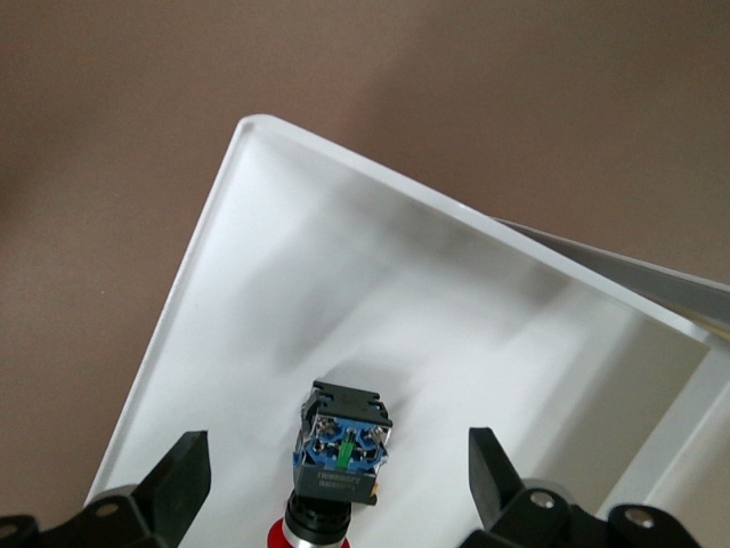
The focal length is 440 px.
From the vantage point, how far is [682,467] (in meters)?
0.155

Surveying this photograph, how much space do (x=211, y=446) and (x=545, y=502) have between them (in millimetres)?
155

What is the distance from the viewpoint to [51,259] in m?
0.303

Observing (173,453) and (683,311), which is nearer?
(173,453)

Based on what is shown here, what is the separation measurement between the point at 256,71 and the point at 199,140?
0.060 metres

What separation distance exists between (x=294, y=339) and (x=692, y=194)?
37.7cm

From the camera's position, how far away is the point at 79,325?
31.8cm

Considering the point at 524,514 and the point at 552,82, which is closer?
the point at 524,514

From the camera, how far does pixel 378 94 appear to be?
31.1cm

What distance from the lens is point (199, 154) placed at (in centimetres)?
30.1

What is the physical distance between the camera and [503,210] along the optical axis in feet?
1.154

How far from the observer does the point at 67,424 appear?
33.3cm

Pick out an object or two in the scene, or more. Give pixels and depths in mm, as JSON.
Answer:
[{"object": "button", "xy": [343, 449], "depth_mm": 181}]

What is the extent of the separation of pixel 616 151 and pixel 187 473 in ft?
1.233

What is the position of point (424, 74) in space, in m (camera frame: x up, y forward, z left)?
(0.143, 0.313, -0.041)

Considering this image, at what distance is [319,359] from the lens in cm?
20.3

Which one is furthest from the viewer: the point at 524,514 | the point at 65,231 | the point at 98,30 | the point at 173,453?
the point at 65,231

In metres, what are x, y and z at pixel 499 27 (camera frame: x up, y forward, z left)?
(0.177, 0.313, -0.094)
